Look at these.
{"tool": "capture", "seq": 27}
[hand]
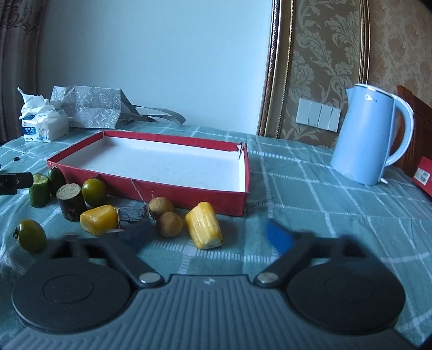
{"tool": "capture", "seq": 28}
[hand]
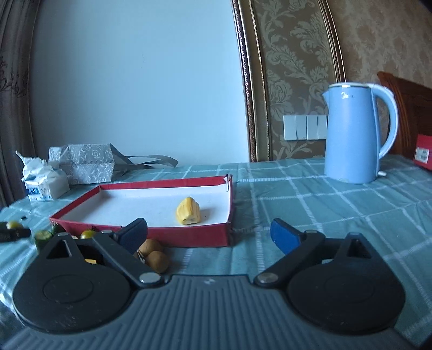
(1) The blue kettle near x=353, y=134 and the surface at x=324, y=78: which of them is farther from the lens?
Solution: the surface at x=324, y=78
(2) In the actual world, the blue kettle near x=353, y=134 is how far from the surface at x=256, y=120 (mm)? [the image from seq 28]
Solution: 357 mm
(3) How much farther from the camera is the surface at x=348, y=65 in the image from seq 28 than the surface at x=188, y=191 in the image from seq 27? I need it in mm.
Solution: 371 mm
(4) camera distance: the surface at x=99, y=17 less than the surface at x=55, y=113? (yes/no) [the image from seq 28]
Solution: yes
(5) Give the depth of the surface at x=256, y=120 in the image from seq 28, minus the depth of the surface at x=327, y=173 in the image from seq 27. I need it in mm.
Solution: 259 mm
